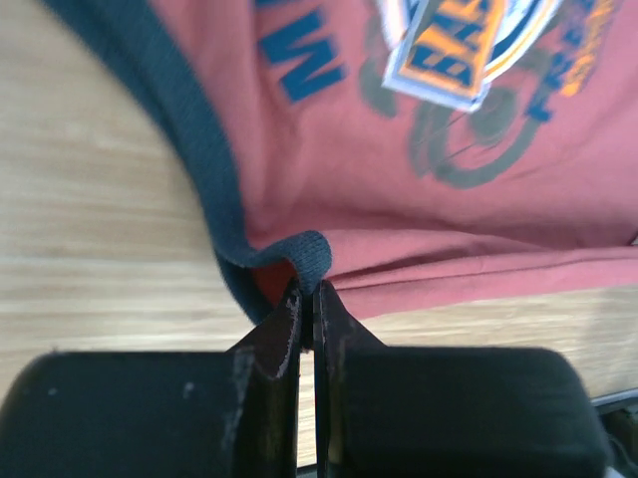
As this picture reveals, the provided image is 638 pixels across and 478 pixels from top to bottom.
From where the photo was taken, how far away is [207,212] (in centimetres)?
16.3

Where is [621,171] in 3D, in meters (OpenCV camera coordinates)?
(0.229, -0.053, 0.294)

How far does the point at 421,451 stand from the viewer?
0.096ft

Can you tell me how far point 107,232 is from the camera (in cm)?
15.4

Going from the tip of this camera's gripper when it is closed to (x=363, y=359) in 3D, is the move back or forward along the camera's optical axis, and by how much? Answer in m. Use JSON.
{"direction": "back", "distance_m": 0.112}

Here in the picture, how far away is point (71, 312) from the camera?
0.158m

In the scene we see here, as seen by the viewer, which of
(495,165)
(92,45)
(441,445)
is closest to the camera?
(441,445)

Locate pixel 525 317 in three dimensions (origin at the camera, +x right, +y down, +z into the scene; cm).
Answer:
(16.4, 6.1, 31.0)

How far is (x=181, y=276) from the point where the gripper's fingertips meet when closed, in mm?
63

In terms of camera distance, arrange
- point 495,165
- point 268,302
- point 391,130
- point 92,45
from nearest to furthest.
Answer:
1. point 92,45
2. point 268,302
3. point 391,130
4. point 495,165

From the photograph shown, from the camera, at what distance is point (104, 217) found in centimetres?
15.2

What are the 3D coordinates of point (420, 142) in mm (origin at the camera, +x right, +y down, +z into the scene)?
(52, -51, 204)

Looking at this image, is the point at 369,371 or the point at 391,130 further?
the point at 391,130

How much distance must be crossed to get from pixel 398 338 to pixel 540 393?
22.7cm

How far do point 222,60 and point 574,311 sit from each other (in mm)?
351

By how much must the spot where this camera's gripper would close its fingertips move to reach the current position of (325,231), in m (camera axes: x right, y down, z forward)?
(0.006, -0.023, 0.039)

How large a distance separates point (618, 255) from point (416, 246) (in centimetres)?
20.6

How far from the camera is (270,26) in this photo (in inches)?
5.95

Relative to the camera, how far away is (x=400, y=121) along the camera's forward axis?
195 mm

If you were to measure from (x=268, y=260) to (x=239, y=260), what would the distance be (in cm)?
1.8

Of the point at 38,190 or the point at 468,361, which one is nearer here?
the point at 468,361

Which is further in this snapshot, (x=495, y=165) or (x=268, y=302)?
(x=495, y=165)

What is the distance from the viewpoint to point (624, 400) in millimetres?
465

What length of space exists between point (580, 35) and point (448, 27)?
0.338 ft

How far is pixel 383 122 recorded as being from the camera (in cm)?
19.1

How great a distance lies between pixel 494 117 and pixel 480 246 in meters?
0.077

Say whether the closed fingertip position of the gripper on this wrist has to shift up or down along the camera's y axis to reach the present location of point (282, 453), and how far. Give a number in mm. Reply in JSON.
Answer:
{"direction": "down", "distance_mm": 17}
